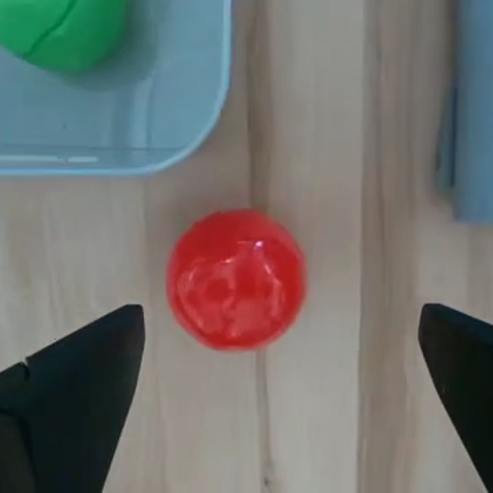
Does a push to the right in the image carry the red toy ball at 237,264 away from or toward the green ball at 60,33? away from
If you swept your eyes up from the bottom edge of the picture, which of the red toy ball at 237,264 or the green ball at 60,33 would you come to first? the red toy ball
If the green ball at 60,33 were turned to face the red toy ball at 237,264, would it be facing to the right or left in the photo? right
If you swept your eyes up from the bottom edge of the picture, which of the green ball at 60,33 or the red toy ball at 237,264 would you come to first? the red toy ball
